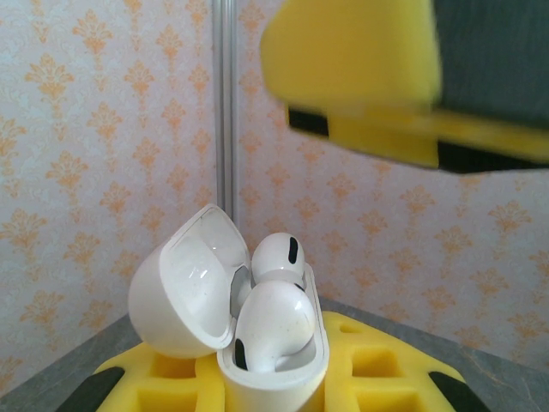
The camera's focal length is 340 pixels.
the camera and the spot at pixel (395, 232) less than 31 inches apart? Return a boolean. true
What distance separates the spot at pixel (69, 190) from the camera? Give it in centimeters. around 48.3 centimeters
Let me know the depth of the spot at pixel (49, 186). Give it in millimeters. around 457 millimeters
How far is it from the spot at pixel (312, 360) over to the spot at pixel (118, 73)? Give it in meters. around 0.560 meters
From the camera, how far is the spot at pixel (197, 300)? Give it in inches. around 2.5 inches
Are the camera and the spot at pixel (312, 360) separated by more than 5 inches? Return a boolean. false
